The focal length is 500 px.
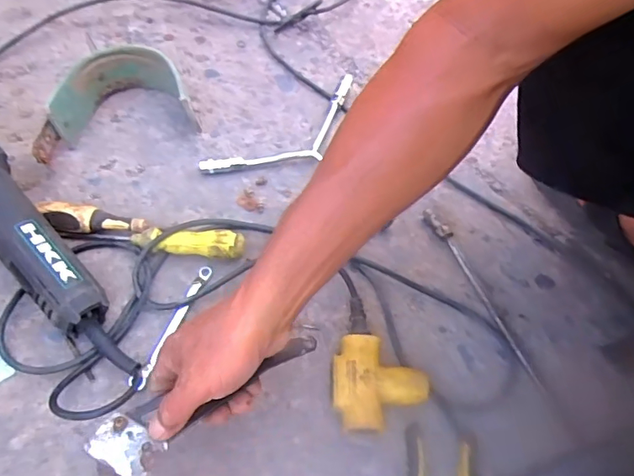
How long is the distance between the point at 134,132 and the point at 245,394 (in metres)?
0.394

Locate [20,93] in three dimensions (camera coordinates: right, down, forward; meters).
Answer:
(-0.393, -0.191, 0.657)

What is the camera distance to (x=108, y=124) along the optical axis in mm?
638

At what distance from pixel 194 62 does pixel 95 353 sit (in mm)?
429

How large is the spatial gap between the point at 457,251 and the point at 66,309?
40.0 cm

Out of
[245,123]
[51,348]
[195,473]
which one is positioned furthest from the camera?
[245,123]

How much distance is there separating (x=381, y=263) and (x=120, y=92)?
0.412 m

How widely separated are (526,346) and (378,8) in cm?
57.2

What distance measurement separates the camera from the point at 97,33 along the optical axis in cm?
72.3

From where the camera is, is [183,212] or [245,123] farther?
[245,123]

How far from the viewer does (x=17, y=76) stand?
0.673m

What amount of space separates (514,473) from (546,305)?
177 millimetres

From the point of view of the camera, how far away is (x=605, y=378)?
0.498 metres

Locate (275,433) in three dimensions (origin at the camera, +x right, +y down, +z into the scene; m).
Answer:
(-0.038, 0.180, 0.457)

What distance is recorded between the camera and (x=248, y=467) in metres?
0.442

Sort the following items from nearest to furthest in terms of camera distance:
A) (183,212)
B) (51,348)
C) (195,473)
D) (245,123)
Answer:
(195,473)
(51,348)
(183,212)
(245,123)

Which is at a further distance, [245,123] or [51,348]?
[245,123]

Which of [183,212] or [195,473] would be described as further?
[183,212]

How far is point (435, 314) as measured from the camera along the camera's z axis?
519mm

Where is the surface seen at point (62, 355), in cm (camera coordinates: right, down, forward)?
(-24.7, 11.4, 48.1)

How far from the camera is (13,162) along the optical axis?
59.6cm

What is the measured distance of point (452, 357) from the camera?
49.8cm

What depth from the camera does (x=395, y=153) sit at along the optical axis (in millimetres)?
340
